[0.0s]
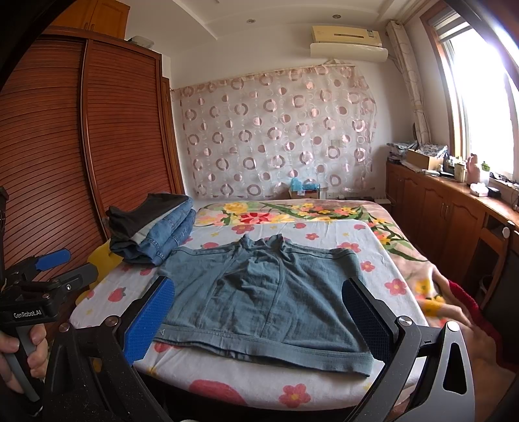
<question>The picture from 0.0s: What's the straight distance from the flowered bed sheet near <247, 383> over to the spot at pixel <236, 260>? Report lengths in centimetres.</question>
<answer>Just about 27.0 centimeters.</answer>
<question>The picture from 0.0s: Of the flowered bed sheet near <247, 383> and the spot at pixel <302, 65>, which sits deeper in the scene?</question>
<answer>I'd go with the spot at pixel <302, 65>.</answer>
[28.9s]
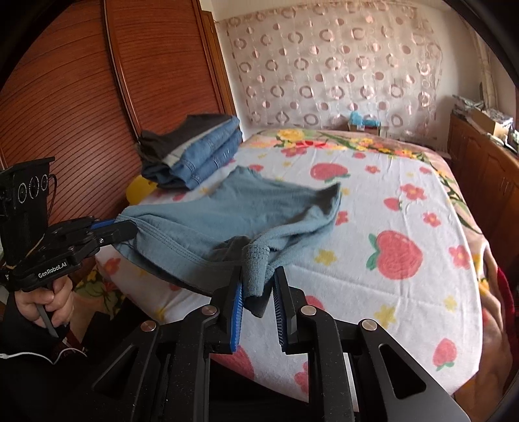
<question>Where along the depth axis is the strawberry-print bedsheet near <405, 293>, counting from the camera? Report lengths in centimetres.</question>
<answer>That's 16.9 centimeters.</answer>
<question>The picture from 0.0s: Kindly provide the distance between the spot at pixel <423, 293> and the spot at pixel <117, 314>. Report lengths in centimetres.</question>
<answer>roughly 86.7 centimeters</answer>
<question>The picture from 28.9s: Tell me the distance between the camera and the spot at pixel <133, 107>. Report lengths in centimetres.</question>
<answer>Maybe 71.4 centimeters.</answer>
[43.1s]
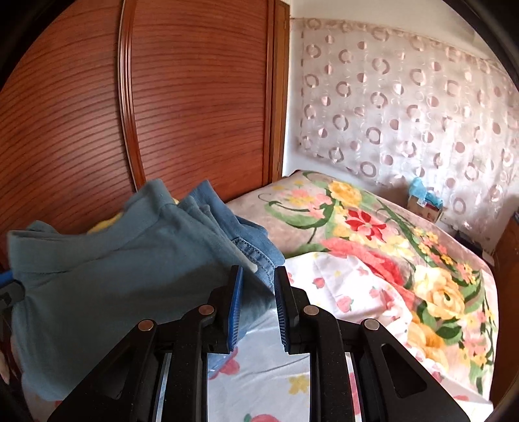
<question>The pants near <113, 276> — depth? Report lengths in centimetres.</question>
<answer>The depth is 11.9 centimeters.</answer>
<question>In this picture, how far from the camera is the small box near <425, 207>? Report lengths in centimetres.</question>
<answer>108.3 centimeters from the camera.</answer>
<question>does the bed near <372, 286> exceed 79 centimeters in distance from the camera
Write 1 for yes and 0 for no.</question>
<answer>0</answer>
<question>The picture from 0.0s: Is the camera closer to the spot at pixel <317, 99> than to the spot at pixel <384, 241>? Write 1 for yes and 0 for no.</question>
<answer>0</answer>
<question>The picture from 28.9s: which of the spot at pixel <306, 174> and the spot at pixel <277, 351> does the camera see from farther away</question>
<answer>I think the spot at pixel <306, 174>.</answer>
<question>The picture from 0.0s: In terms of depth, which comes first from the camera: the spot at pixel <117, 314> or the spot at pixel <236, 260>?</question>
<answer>The spot at pixel <117, 314>.</answer>
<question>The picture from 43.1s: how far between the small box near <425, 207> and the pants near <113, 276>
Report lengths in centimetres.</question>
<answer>About 163.8 centimeters apart.</answer>
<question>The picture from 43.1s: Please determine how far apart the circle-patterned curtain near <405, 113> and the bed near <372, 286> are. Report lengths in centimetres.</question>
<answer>Somewhere around 142.6 centimeters.</answer>
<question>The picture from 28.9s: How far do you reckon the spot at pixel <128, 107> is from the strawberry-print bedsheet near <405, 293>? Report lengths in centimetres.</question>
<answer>Just about 111.7 centimeters.</answer>
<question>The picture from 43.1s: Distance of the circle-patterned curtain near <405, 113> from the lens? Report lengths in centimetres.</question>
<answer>I'd estimate 107.0 centimeters.</answer>
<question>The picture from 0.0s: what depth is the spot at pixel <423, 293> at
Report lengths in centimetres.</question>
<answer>That's 48.8 centimeters.</answer>
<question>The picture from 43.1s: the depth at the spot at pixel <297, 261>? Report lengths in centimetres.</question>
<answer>49.3 centimeters.</answer>
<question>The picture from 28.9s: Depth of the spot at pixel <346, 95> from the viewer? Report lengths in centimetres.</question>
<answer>Roughly 154.2 centimeters.</answer>
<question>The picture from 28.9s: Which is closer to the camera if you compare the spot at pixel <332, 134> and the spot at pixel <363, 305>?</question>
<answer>It's the spot at pixel <363, 305>.</answer>
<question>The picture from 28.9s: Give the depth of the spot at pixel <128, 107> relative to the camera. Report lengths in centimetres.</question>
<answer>About 68.3 centimeters from the camera.</answer>
